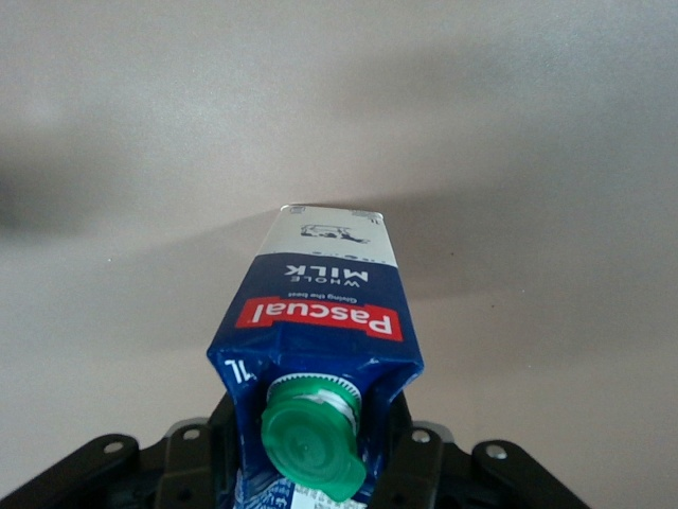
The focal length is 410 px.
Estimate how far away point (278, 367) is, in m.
0.130
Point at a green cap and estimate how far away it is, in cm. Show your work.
Pixel: (309, 419)
Endpoints: (307, 375), (316, 489)
Span in the image = √((316 − 307)² + (489 − 375)²) = 114 px
True span ≈ 3.4 cm
Distance from the camera = focal length × true span ÷ span in the image = 410 × 3.4 ÷ 114 = 12.2 cm
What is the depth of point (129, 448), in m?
0.107
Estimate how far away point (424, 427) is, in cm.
12.0
